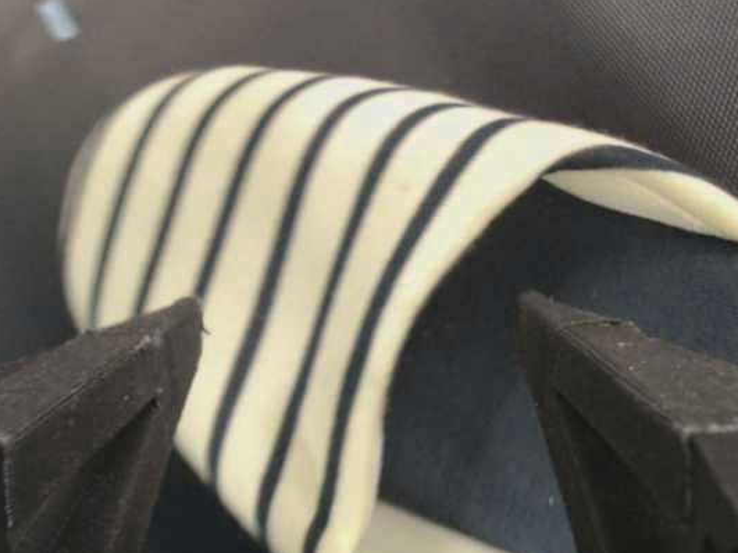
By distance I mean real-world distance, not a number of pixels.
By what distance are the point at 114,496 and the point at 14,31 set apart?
241 millimetres

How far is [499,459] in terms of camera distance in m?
0.19

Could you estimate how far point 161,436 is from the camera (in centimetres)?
14.3

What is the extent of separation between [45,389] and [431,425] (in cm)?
11.5

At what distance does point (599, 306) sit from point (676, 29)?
0.06 metres

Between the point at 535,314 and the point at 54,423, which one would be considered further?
the point at 535,314

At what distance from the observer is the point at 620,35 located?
0.645ft

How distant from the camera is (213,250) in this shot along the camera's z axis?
0.720ft

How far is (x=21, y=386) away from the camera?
4.15 inches

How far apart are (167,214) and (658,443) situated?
164mm

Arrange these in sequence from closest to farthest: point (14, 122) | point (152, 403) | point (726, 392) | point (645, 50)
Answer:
point (726, 392) → point (152, 403) → point (645, 50) → point (14, 122)

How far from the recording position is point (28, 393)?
0.10 metres

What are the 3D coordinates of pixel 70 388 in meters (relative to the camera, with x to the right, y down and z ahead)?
(-0.035, 0.013, 0.105)

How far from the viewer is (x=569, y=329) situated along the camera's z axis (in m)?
0.13

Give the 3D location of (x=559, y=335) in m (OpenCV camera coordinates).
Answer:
(0.028, 0.009, 0.129)

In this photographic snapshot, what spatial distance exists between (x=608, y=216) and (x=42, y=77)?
0.688 feet

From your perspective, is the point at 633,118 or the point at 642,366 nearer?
the point at 642,366

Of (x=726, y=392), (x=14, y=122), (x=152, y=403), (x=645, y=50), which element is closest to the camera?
(x=726, y=392)

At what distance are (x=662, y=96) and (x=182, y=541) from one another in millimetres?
178

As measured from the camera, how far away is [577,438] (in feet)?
0.43

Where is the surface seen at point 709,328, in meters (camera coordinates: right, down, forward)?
(0.067, 0.010, 0.173)

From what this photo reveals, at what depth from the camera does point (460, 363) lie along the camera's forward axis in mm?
205

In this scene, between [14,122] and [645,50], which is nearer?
[645,50]
